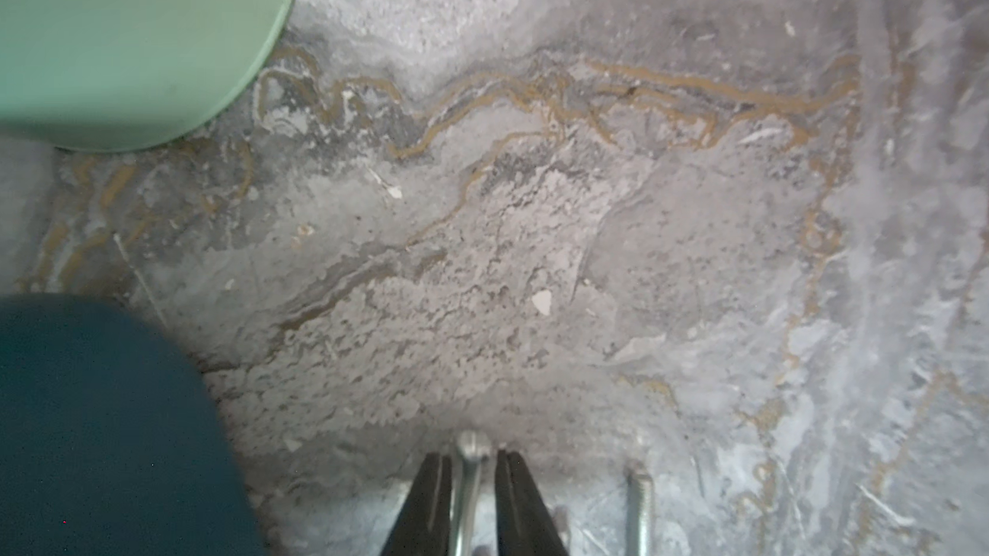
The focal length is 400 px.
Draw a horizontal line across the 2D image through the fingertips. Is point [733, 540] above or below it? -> Below.
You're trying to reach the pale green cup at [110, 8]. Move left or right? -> Left.
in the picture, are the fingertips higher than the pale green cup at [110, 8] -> No.
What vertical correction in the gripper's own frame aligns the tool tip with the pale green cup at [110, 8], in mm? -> Up by 92mm.
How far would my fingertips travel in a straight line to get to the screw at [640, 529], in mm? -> About 48mm.
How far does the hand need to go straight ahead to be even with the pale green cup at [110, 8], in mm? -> About 14mm.
